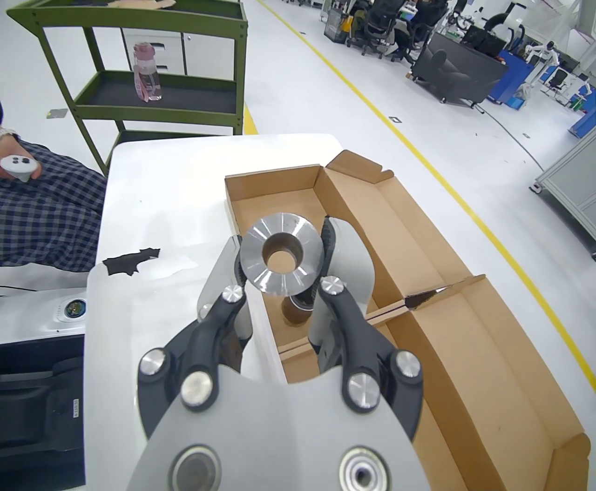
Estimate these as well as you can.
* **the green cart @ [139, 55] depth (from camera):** 0.851 m.
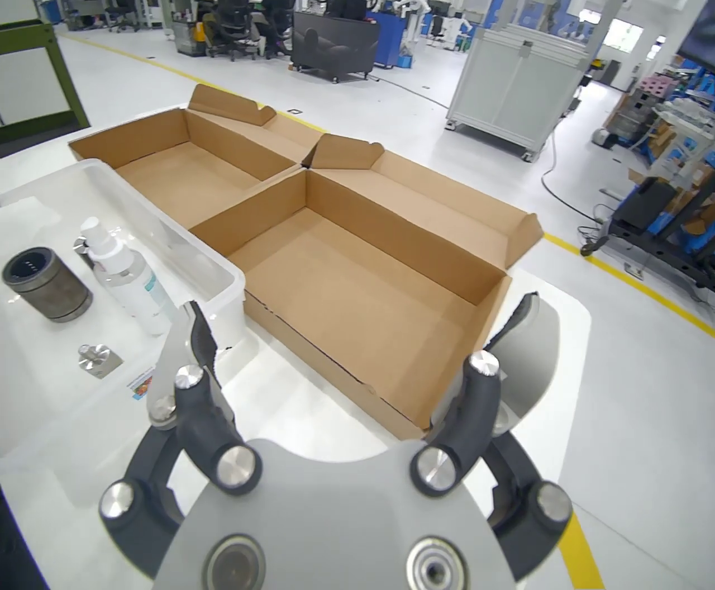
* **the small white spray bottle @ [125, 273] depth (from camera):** 0.222 m.
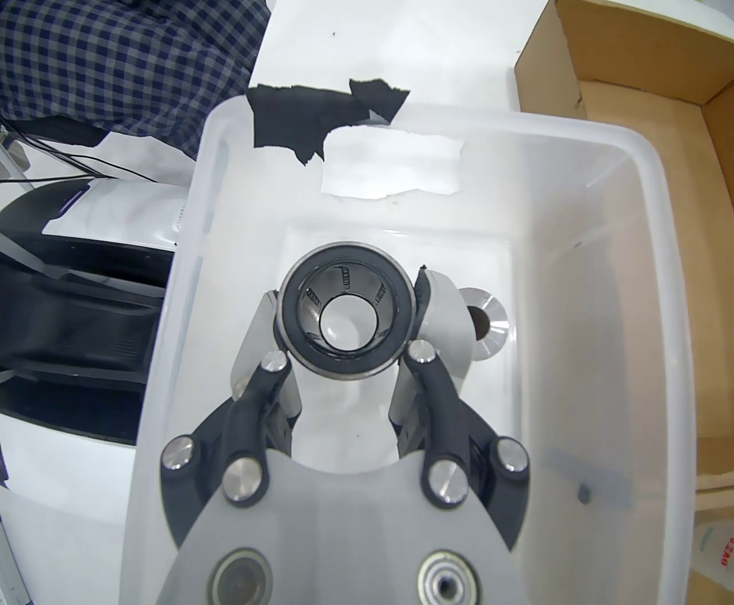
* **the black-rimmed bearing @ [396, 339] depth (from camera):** 0.101 m.
